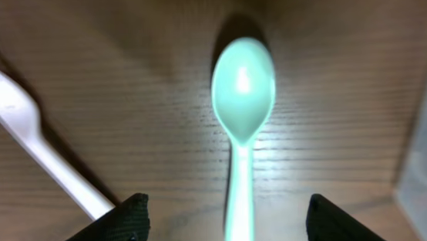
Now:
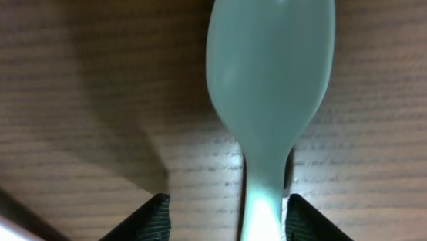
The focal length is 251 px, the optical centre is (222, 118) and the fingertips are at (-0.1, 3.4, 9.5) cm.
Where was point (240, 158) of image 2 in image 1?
[228, 144]
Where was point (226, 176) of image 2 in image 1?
[220, 155]
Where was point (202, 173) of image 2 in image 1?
[205, 152]
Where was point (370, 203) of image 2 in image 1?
[311, 176]
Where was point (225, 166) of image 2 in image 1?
[219, 149]
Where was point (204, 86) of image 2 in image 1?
[211, 101]
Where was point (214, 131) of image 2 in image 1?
[214, 127]
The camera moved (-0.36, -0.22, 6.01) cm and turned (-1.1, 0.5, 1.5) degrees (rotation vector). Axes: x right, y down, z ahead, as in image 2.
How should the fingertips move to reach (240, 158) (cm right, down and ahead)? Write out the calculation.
Match in image 1: (228, 144)
Lens distortion: small
With the camera's turn undone = (228, 144) rotated by (1.1, -0.5, -1.5) degrees = (226, 139)
Shift in y = 139 − 158 = -19 px
Pixels from centre = 139 − 118 = 21 px
Depth = (focal length × move down − pixels from centre × move ahead) / shift = (251 × (-0.22) − 21 × 6.01) / (-19) = (-55.22 − 126.21) / (-19) = -181.43 / (-19) = 9.5 cm
Right of the camera = (x − centre x) × depth / focal length = (240 − 222) × 9.5 / 251 = 0.7 cm
Down from the camera = (y − centre y) × depth / focal length = (158 − 118) × 9.5 / 251 = 1.5 cm
Offset = (right, down, depth) − fingertips = (0.7, 1.5, 9.5) − (-0.1, 3.4, 9.5) = (0.8, -1.9, 0.0) cm
Would the fingertips close on that exact spot? maybe
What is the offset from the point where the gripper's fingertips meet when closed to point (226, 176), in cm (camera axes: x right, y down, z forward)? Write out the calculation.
Match in image 1: (220, 155)
Lens distortion: small
With the camera's turn undone = (220, 155) rotated by (1.1, -0.5, -1.5) degrees = (219, 150)
Shift in y = 150 − 176 = -26 px
Pixels from centre = 150 − 118 = 32 px
Depth = (focal length × move down − pixels from centre × move ahead) / shift = (251 × (-0.22) − 32 × 6.01) / (-26) = (-55.22 − 192.32) / (-26) = -247.54 / (-26) = 9.5 cm
Right of the camera = (x − centre x) × depth / focal length = (226 − 222) × 9.5 / 251 = 0.2 cm
Down from the camera = (y − centre y) × depth / focal length = (176 − 118) × 9.5 / 251 = 2.2 cm
Offset = (right, down, depth) − fingertips = (0.2, 2.2, 9.5) − (-0.1, 3.4, 9.5) = (0.3, -1.2, 0.0) cm
Would the fingertips close on that exact spot? maybe
